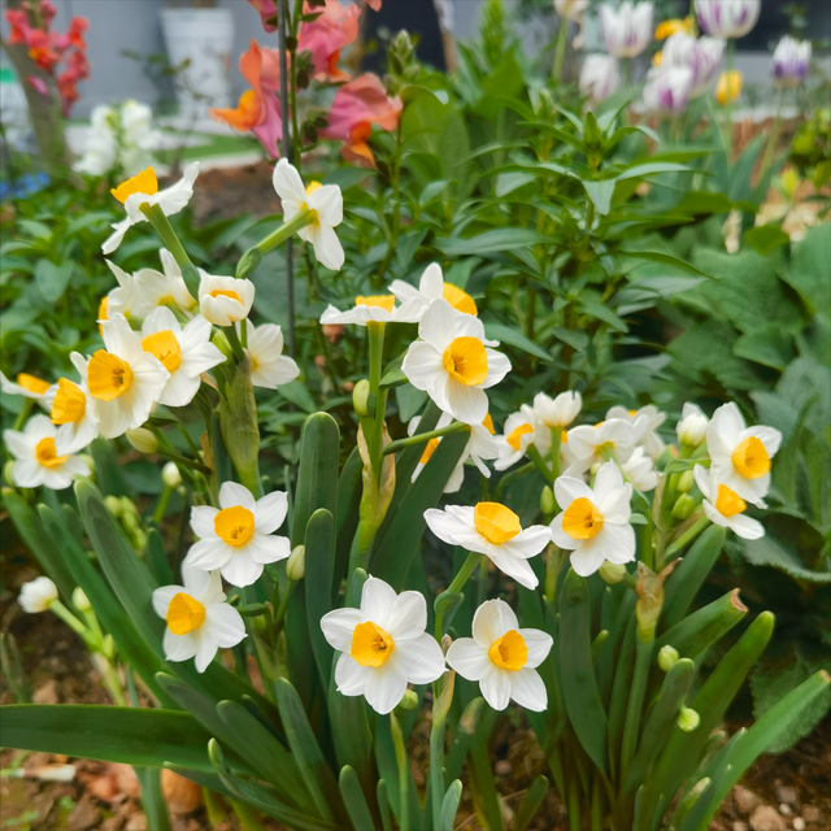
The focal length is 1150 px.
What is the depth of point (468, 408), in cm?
32.4
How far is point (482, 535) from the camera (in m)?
0.315
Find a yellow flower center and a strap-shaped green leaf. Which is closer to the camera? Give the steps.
Yellow flower center: at (108, 375), depth ≈ 31.9 cm
Strap-shaped green leaf: at (581, 670), depth ≈ 36.2 cm
Comparison: 31.9 < 36.2
Closer to the camera: yellow flower center
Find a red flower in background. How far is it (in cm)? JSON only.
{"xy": [361, 117], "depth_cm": 44.4}
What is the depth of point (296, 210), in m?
0.348
